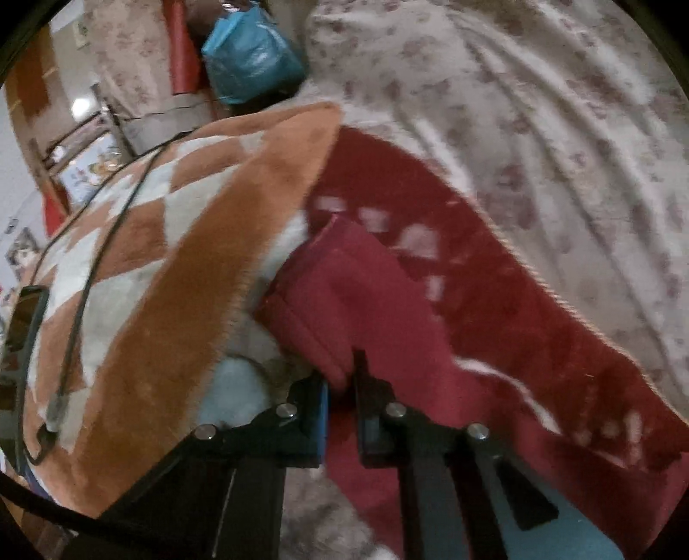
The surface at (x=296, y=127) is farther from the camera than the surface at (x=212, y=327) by 6.1 centimetres.
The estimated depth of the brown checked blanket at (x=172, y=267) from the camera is 12.0 centimetres.
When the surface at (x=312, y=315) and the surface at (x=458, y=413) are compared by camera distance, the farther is the surface at (x=458, y=413).
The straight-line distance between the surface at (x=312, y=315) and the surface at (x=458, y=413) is 11.3 centimetres.
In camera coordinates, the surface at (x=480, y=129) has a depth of 18.7 centimetres.
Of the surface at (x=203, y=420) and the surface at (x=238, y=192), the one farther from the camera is the surface at (x=238, y=192).
